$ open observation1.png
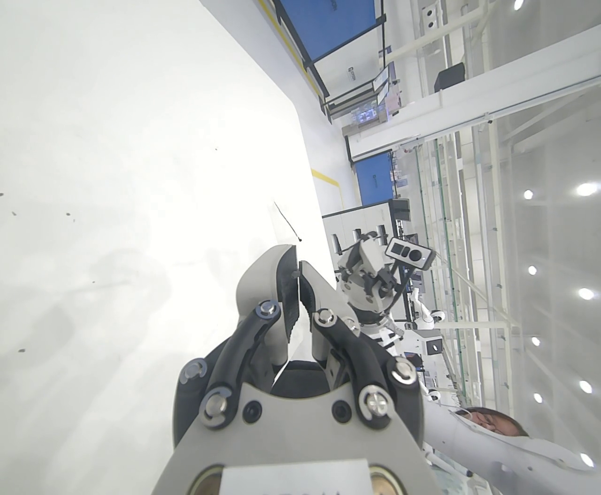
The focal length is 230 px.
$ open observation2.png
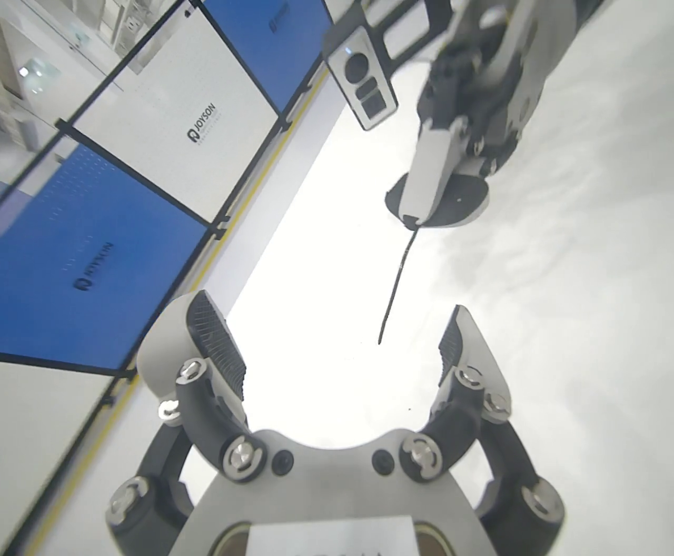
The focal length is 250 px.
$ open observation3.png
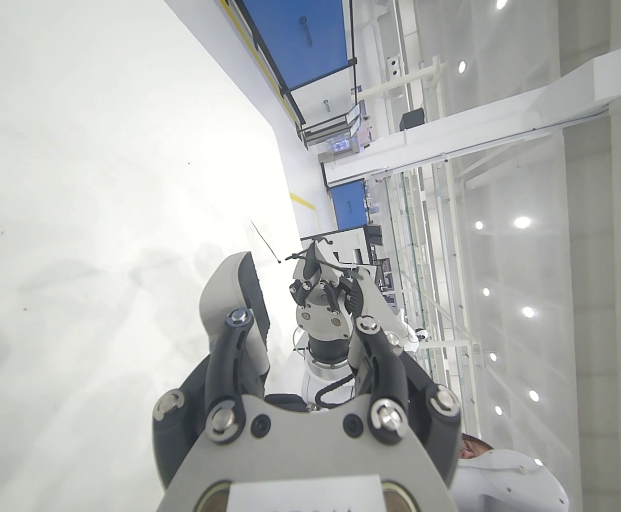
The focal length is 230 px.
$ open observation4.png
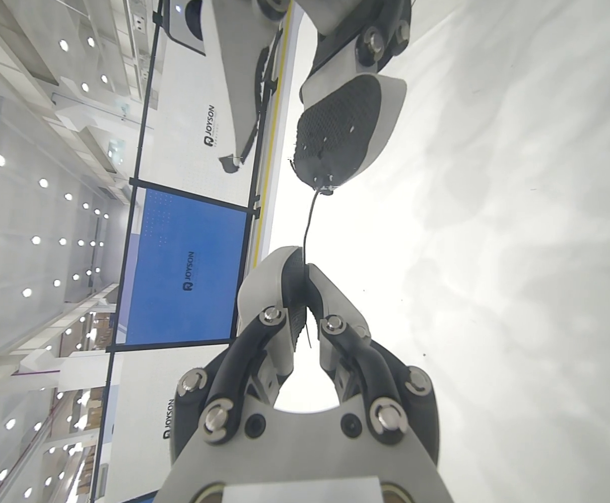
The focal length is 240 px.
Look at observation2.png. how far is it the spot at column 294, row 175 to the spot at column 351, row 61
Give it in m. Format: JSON {"result_m": 2.0}
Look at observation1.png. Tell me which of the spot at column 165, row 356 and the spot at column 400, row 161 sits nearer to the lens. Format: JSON {"result": "spot at column 165, row 356"}
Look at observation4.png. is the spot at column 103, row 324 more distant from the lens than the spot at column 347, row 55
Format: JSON {"result": true}
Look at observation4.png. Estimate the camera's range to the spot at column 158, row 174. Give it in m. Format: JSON {"result_m": 2.0}
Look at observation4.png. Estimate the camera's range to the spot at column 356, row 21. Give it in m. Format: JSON {"result_m": 0.1}
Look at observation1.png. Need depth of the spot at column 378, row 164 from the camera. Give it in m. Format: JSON {"result_m": 4.0}
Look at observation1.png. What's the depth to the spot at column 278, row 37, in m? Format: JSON {"result_m": 2.0}
